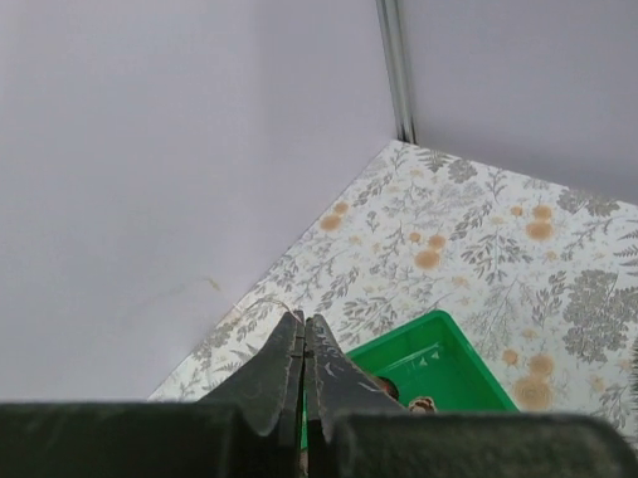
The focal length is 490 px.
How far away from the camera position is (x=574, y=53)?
719 mm

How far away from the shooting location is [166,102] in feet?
2.007

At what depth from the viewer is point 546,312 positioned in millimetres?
691

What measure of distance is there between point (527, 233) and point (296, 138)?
1.328 ft

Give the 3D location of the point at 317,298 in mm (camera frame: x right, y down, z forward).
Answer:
(-2, 99, 809)

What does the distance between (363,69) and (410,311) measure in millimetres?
439

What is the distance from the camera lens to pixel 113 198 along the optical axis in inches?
23.65

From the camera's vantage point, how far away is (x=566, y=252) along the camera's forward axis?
29.54 inches

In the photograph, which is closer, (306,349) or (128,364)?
(306,349)

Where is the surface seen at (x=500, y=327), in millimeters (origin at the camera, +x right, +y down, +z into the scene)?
(257, 126, 693)

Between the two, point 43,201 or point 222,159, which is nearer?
point 43,201

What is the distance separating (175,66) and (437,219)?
492mm

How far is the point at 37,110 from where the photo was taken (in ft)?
1.650

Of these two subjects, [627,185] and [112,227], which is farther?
[627,185]

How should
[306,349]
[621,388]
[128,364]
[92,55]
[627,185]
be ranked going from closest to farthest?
[306,349] < [92,55] < [621,388] < [128,364] < [627,185]

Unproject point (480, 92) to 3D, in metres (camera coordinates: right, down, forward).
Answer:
(0.280, -0.255, 0.867)

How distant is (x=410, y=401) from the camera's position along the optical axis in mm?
649

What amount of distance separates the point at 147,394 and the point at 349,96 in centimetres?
60.7

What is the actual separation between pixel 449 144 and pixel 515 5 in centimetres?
31.0

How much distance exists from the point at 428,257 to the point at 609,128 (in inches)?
13.16

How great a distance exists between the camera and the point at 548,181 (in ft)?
2.805

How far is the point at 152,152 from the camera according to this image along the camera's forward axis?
62.2 cm

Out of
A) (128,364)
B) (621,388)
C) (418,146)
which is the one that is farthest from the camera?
(418,146)
